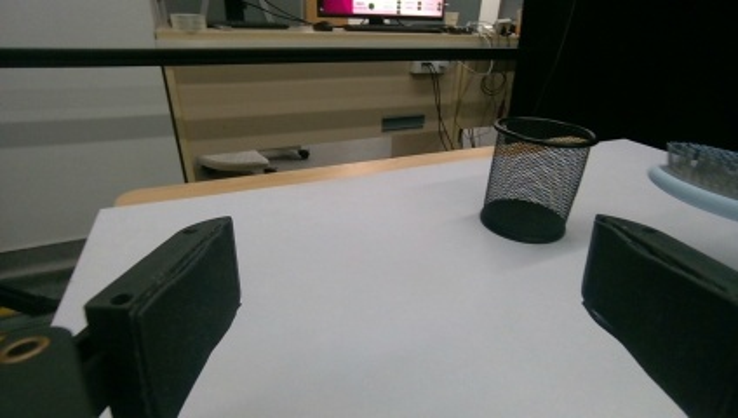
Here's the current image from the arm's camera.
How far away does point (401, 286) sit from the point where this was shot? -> About 0.289 m.
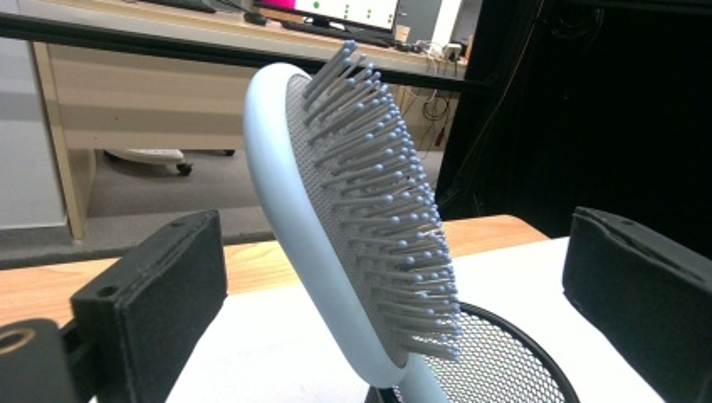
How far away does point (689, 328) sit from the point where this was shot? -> About 0.064 m.
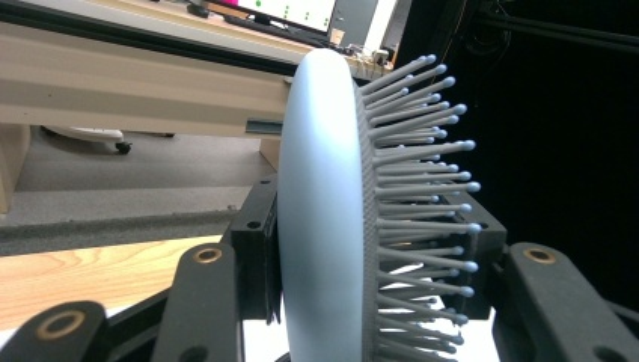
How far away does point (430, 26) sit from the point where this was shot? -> About 1.200 m.
